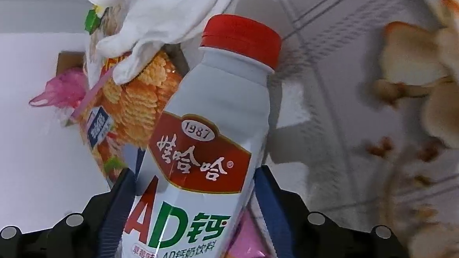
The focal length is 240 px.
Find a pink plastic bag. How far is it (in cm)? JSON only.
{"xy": [65, 90], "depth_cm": 120.4}
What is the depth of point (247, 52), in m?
0.100
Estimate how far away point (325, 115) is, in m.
0.105
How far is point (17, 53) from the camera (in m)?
1.006
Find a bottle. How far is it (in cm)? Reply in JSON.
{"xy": [207, 141], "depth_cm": 9.8}
